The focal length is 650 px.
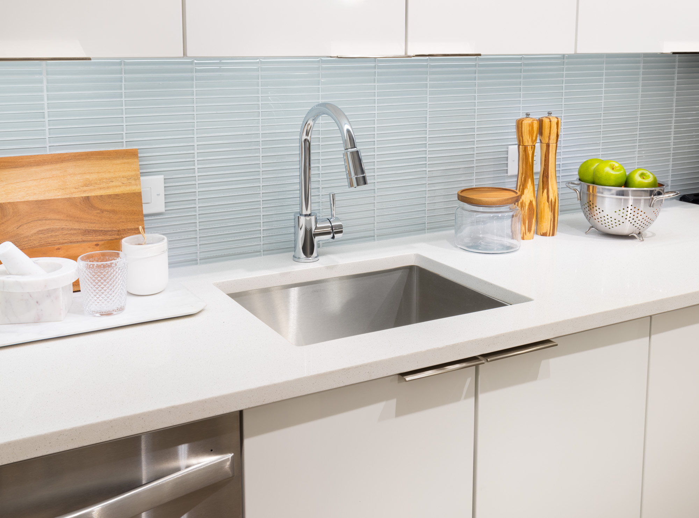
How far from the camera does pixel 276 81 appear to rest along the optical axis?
5.02 feet

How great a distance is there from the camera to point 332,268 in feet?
5.13

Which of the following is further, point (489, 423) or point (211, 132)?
point (211, 132)

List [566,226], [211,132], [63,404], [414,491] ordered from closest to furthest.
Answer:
[63,404]
[414,491]
[211,132]
[566,226]

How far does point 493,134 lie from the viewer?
1863mm

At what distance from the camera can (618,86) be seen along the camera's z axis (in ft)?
6.68

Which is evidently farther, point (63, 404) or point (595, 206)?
point (595, 206)

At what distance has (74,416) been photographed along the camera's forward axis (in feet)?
2.80

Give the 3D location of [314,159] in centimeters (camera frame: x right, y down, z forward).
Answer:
(-9, -25, 162)

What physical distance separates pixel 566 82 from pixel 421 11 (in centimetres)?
81

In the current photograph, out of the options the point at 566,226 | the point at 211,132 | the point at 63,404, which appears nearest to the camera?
the point at 63,404

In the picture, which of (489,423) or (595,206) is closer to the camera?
(489,423)

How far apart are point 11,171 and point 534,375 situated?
3.55ft

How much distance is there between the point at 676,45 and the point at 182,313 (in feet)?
4.48

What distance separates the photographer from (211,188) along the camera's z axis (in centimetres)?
152

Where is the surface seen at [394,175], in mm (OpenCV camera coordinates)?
(122, -223, 1745)

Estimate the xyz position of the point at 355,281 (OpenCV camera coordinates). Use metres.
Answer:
(0.01, 0.05, 1.61)

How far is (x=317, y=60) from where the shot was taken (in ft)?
5.13

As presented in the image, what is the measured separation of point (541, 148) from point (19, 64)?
1.27 metres

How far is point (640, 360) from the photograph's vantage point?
4.34 ft

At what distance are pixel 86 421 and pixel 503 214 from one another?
1.14 m

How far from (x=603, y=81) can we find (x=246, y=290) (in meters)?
1.30

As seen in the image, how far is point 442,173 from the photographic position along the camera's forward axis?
1.82 meters
